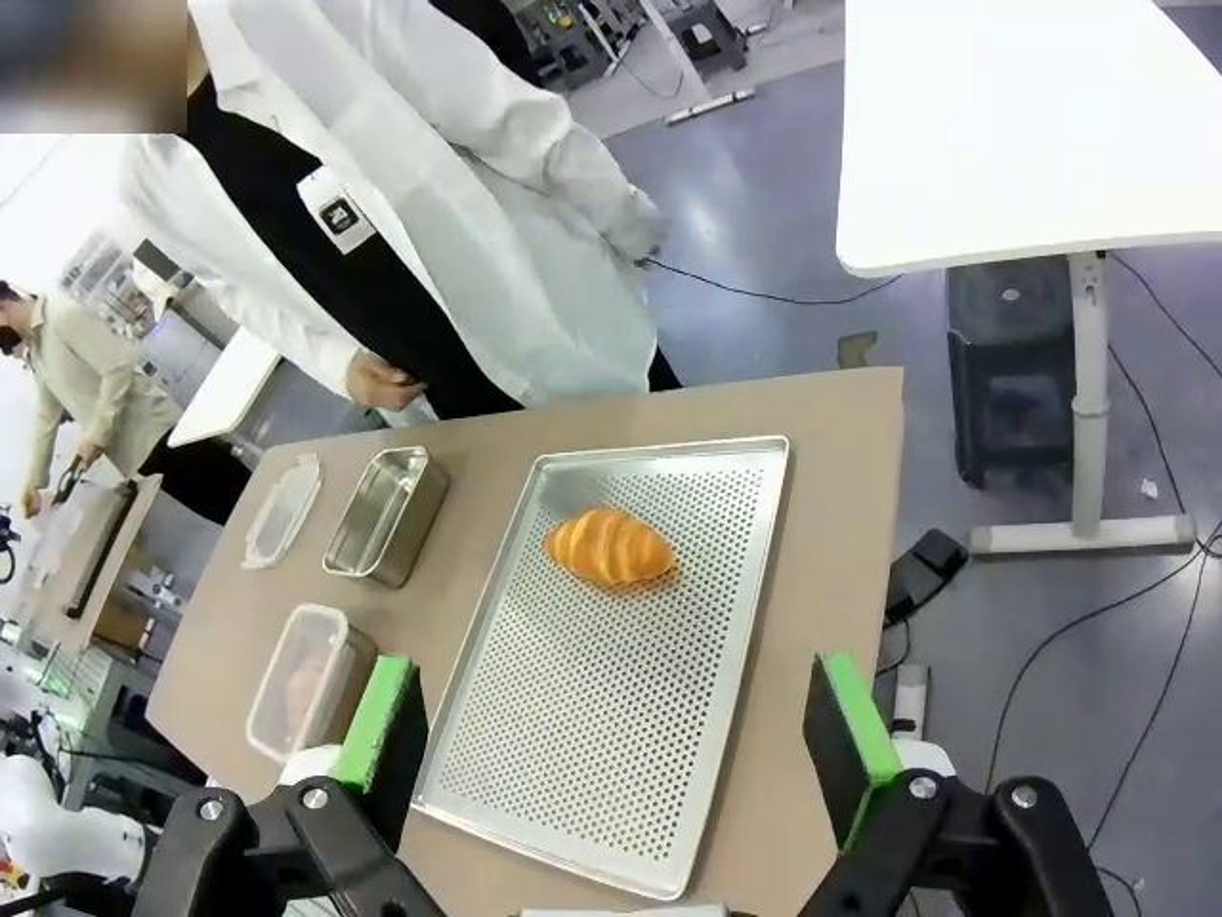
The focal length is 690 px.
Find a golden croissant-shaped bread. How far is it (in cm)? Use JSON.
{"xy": [604, 545], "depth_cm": 61.5}
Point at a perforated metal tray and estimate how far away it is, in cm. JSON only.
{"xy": [587, 707], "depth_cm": 58.0}
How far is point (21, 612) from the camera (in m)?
2.02
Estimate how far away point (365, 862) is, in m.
0.08
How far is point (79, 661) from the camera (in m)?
1.64
